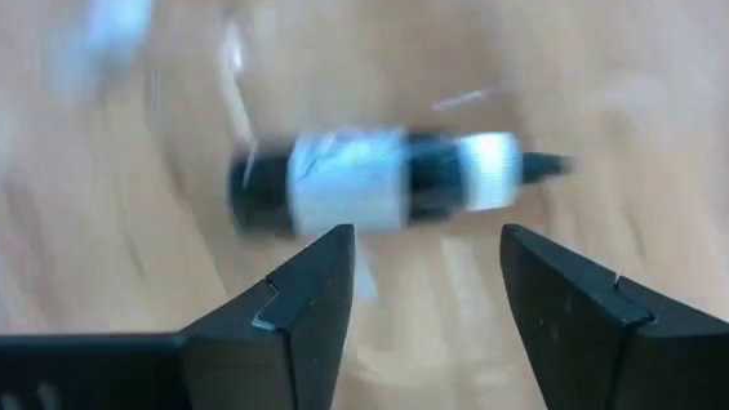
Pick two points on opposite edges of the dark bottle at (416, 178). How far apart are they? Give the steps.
True span ~ 13.3 cm
Edge pixels: (228, 188), (564, 171)
Apparent span = sqrt((564 - 228)**2 + (188 - 171)**2) = 336 px
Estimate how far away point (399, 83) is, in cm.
17.7
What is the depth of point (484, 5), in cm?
17.4
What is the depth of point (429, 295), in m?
0.185
